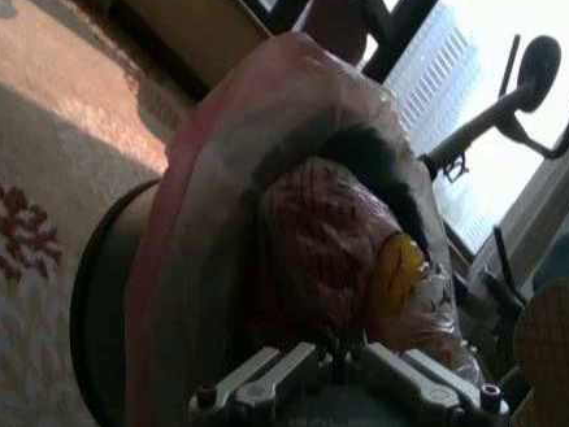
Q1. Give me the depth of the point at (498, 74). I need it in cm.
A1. 265.2 centimeters, roughly.

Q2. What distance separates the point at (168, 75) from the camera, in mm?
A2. The camera is 2206 millimeters from the point at (168, 75).

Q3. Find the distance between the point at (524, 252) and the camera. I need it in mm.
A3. 2836 millimeters.

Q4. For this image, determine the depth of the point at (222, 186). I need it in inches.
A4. 10.8 inches from the camera.

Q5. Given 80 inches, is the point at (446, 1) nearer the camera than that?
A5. no

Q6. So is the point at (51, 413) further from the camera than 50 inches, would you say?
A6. no

